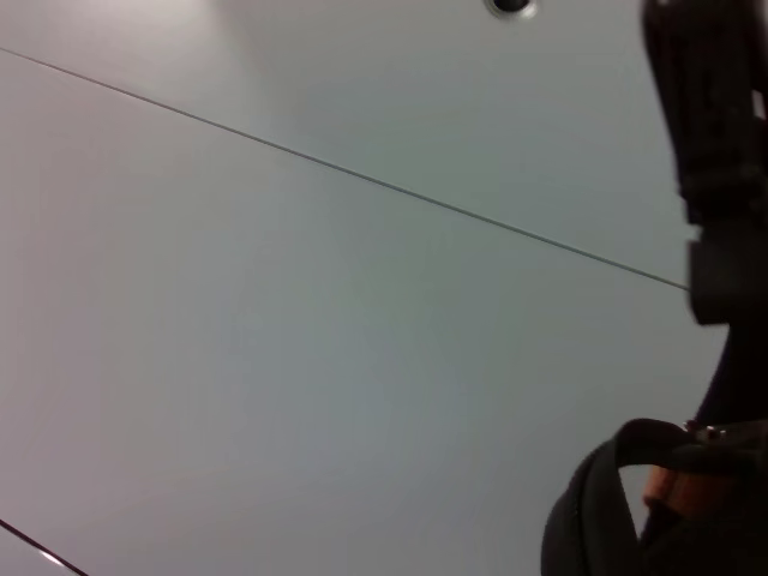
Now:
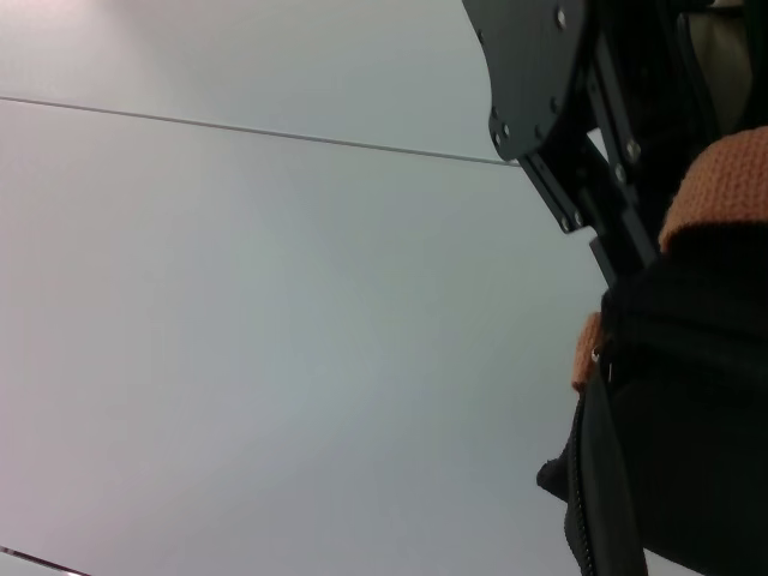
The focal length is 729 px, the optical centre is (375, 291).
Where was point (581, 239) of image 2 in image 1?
[648, 343]
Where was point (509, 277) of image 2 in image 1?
[567, 365]
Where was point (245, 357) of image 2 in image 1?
[285, 385]
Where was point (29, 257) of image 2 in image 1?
[95, 240]
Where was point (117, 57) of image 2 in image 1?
[223, 68]
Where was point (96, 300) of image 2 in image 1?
[151, 297]
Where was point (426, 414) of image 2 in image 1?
[456, 486]
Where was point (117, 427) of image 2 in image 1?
[142, 427]
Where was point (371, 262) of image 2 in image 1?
[429, 318]
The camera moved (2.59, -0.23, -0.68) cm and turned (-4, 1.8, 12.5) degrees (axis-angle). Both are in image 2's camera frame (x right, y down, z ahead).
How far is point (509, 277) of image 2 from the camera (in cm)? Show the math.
Same point in image 1: (567, 365)
Lens distortion: small
Without the rotation = (567, 365) rotated by (4, -1.8, -12.5) degrees = (548, 274)
Shift in x = 548 - 509 = 39 px
Pixels from centre = 548 - 375 = 173 px
Depth = (focal length × move right - pixels from centre × move ahead) / shift = (729 × 2.59 - 173 × (-0.68)) / 39 = (1888.11 - (-117.64)) / 39 = 2005.75 / 39 = 51.4 cm
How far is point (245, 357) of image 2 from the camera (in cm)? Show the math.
Same point in image 1: (285, 385)
Lens distortion: small
Without the rotation = (285, 385) rotated by (4, -1.8, -12.5) degrees = (280, 354)
Shift in x = 280 - 245 = 35 px
Pixels from centre = 280 - 375 = -95 px
Depth = (focal length × move right - pixels from centre × move ahead) / shift = (729 × 2.59 - (-95) × (-0.68)) / 35 = (1888.11 - 64.6) / 35 = 1823.51 / 35 = 52.1 cm
